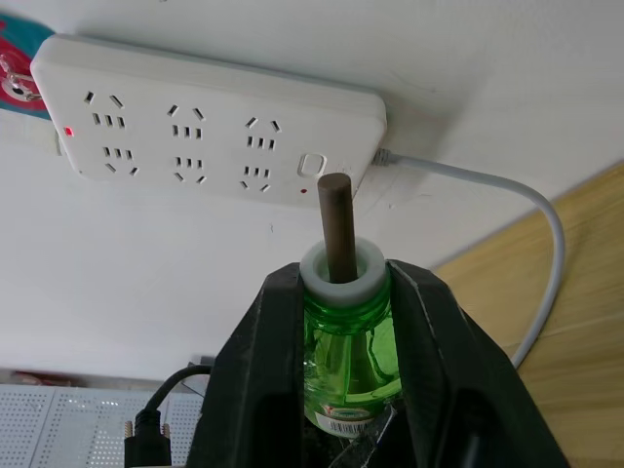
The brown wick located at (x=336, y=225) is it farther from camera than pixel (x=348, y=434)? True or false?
false

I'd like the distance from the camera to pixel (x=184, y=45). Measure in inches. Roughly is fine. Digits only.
8

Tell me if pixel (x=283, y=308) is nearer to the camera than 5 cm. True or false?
false

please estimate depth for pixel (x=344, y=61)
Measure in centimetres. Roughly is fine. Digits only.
21

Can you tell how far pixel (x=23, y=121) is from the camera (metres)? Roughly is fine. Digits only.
0.24

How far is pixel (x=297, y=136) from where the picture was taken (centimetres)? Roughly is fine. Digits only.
21

